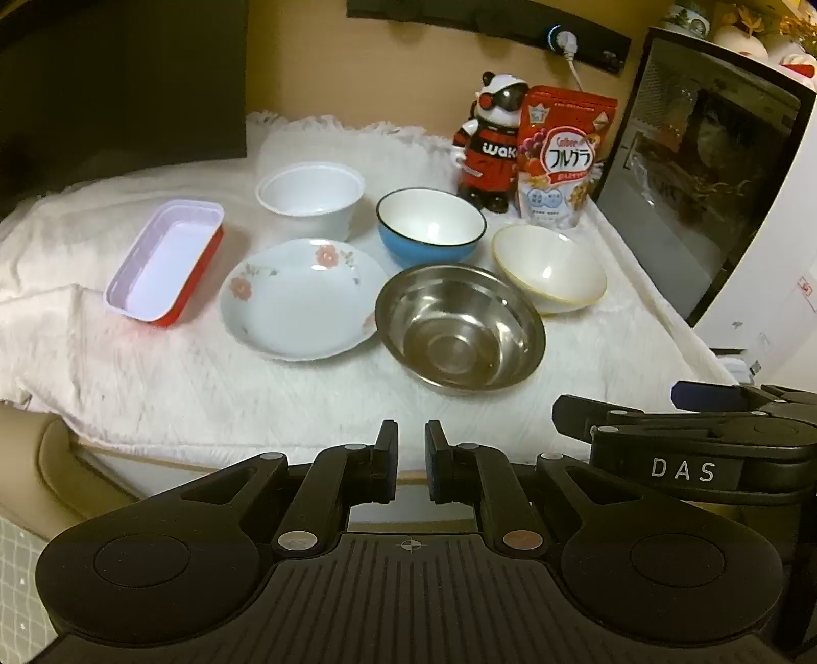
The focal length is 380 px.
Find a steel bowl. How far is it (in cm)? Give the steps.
Pixel: (460, 328)
Endpoints: (377, 328), (543, 328)
Apparent span = 543 - 377 = 166 px
Physical span ≈ 16.9 cm
Distance from the camera = focal length × physical span / apparent span = 380 × 16.9 / 166 = 38.7 cm
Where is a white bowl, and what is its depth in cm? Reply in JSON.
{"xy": [557, 273], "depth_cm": 47.1}
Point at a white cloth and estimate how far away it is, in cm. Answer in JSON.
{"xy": [179, 393], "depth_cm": 32.3}
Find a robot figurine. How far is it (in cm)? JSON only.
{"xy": [483, 153], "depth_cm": 54.0}
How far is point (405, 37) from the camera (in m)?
0.485
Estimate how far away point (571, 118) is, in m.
0.504
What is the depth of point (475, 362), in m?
0.394
